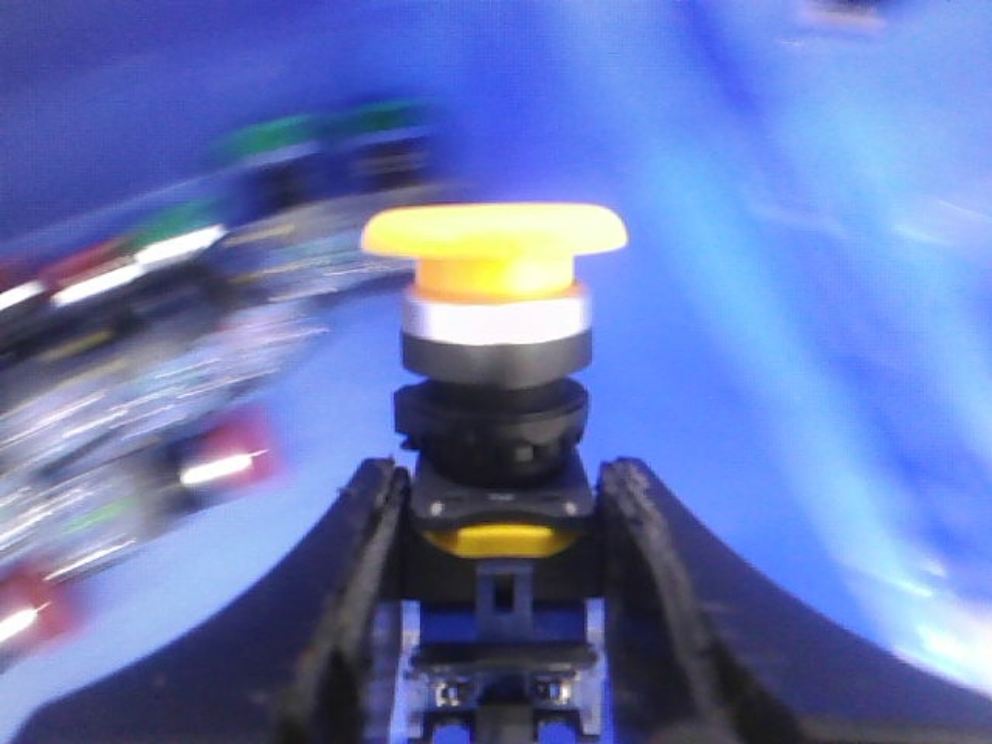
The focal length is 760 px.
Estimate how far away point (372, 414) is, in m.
0.310
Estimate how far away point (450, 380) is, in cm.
12.1
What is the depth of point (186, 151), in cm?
28.3
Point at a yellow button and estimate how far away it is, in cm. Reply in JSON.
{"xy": [481, 251], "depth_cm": 11.6}
